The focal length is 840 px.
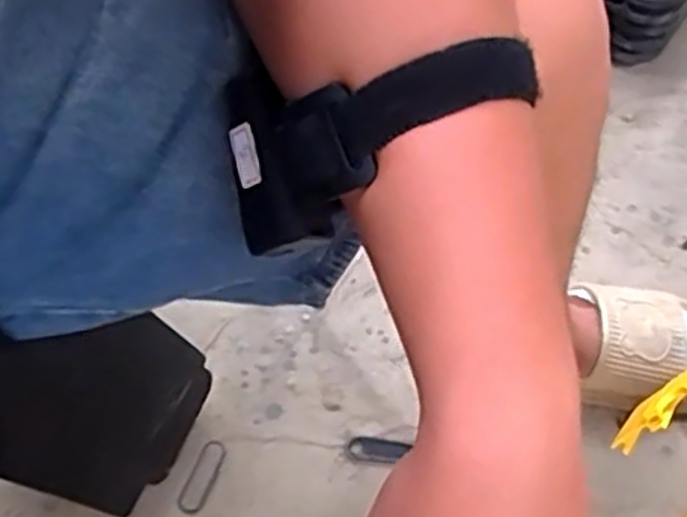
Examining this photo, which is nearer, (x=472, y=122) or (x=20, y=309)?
(x=472, y=122)

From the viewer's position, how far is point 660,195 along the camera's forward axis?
882 mm

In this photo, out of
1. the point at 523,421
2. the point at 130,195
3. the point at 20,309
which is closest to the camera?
the point at 523,421

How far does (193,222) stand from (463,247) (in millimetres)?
186

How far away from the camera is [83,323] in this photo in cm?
49.3

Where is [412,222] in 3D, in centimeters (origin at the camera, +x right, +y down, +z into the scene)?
(2.3, -1.2, 27.9)

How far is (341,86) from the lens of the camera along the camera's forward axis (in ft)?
0.953

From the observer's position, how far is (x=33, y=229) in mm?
435

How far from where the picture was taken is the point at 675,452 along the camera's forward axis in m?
0.770

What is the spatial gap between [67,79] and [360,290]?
524 millimetres

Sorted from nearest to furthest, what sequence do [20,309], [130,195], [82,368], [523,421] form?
[523,421] < [130,195] < [20,309] < [82,368]

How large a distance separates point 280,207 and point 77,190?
0.427ft

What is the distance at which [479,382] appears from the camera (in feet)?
0.879

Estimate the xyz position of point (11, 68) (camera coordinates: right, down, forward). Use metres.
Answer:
(-0.144, -0.082, 0.395)

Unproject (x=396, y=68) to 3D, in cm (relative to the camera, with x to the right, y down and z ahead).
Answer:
(1.8, -6.2, 28.1)

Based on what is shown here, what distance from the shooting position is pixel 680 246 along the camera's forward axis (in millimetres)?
859

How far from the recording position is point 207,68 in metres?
0.370

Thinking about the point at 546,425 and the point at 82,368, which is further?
the point at 82,368

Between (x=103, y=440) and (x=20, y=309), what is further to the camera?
(x=103, y=440)

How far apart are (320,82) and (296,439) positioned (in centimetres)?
58.8

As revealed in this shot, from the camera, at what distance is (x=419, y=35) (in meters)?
0.279

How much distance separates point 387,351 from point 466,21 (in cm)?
58.4

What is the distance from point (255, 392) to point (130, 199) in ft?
1.532
